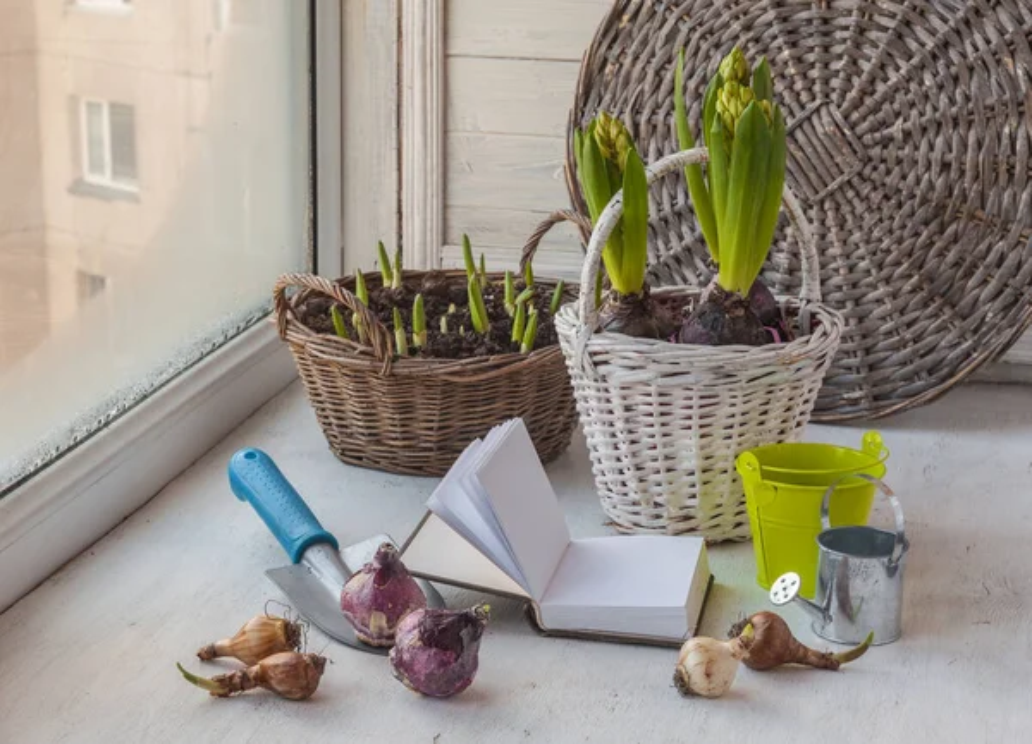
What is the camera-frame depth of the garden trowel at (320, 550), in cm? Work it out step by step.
Opposite edges: (235, 452), (385, 652)
Real size parallel to the image plane ≈ 14.4 cm
Size in pixels = √((385 − 235)² + (652 − 452)²) = 250 px
Focal length ≈ 2380 px
Distance from the camera = focal length × real size / size in pixels = 2380 × 14.4 / 250 = 137.1 cm
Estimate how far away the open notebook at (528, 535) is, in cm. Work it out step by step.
Opposite edges: (442, 476), (690, 637)
Real size parallel to the image plane ≈ 16.3 cm
Size in pixels = √((690 − 442)² + (637 − 476)²) = 296 px
Distance from the camera = focal length × real size / size in pixels = 2380 × 16.3 / 296 = 131.1 cm
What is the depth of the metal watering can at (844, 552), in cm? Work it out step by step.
Opposite edges: (852, 474), (852, 645)
Real size parallel to the image plane ≈ 9.3 cm
Size in pixels = 645 − 474 = 171 px
Distance from the camera = focal length × real size / size in pixels = 2380 × 9.3 / 171 = 129.4 cm
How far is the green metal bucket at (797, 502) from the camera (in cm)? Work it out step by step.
Opposite edges: (811, 442), (811, 597)
Real size parallel to the image plane ≈ 8.7 cm
Size in pixels = 597 − 442 = 155 px
Distance from the camera = focal length × real size / size in pixels = 2380 × 8.7 / 155 = 133.6 cm
